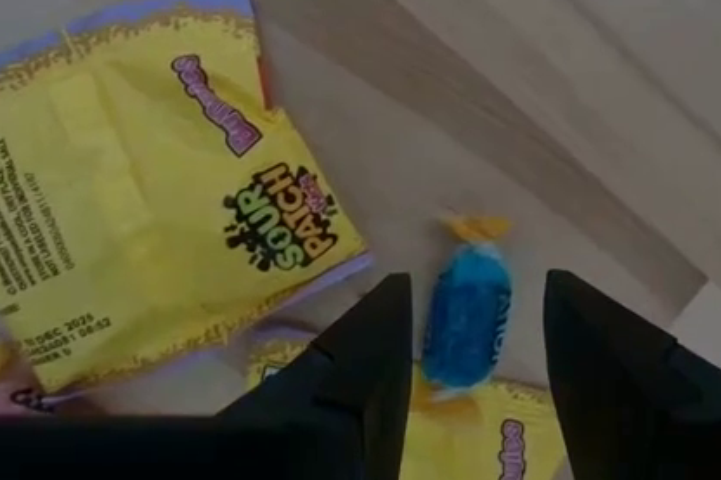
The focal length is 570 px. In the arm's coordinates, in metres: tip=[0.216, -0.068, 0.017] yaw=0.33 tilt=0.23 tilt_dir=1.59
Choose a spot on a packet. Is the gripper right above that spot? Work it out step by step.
Packet: pixel (96, 184)
Spot straight below the gripper: (449, 258)
Error right in the image ≈ -0.075 m
Error up in the image ≈ 0.019 m
Image right, in the arm's axes = (cos(yaw), sin(yaw)) = (cos(0.33), sin(0.33)) = (0.946, 0.324)
Image up, in the arm's axes = (-sin(yaw), cos(yaw)) = (-0.324, 0.946)
Move = error right · image right + error up · image up = -0.075 · (0.946, 0.324) + 0.019 · (-0.324, 0.946) = (-0.077, -0.006) m
Target = tip + move = (0.216, -0.068) + (-0.077, -0.006) = (0.139, -0.074) m
Distance to move = √((-0.077)² + (-0.006)²) = 0.077 m
Lined up (within 0.02 m)? 0.077 ≥ 0.02, so no
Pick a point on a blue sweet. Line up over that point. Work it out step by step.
Blue sweet: pixel (467, 312)
Spot straight below the gripper: (449, 258)
Error right in the image ≈ 0.004 m
Error up in the image ≈ -0.012 m
Image right, in the arm's axes = (cos(yaw), sin(yaw)) = (cos(0.33), sin(0.33)) = (0.946, 0.324)
Image up, in the arm's axes = (-sin(yaw), cos(yaw)) = (-0.324, 0.946)
Move = error right · image right + error up · image up = 0.004 · (0.946, 0.324) + (-0.012) · (-0.324, 0.946) = (0.008, -0.010) m
Target = tip + move = (0.216, -0.068) + (0.008, -0.010) = (0.224, -0.078) m
Distance to move = √(0.008² + (-0.010)²) = 0.013 m
Lined up already (within 0.02 m)? 0.013 < 0.02, so yes
